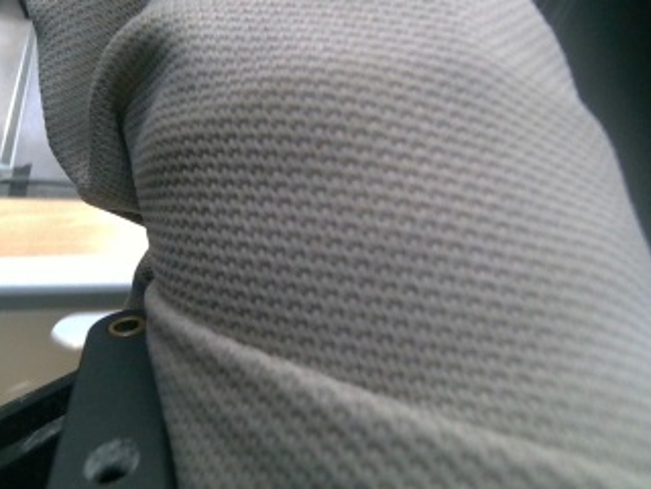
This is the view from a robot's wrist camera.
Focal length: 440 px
Is point (x=454, y=379) at less than 0.93 inches from the camera?
A. Yes B. No
Answer: B. No
At what distance from the camera does point (x=1, y=235) appear?
A. 13.1 inches B. 6.9 inches
Answer: A. 13.1 inches
Quick check: how far is point (x=3, y=465) from point (x=1, y=235)?
A. 24.7 inches B. 13.7 inches C. 7.6 inches
Answer: B. 13.7 inches
Tell me the distance between point (x=470, y=190) and point (x=62, y=204).
A. 27.6 inches B. 16.4 inches
Answer: B. 16.4 inches
In terms of depth, which comes first from the camera: point (x=62, y=204) or point (x=3, y=465)?
A. point (x=3, y=465) B. point (x=62, y=204)
Answer: A. point (x=3, y=465)
I want to know how far point (x=147, y=196) is from the camera.
A. 1.4 inches B. 0.7 inches C. 2.6 inches
Answer: C. 2.6 inches
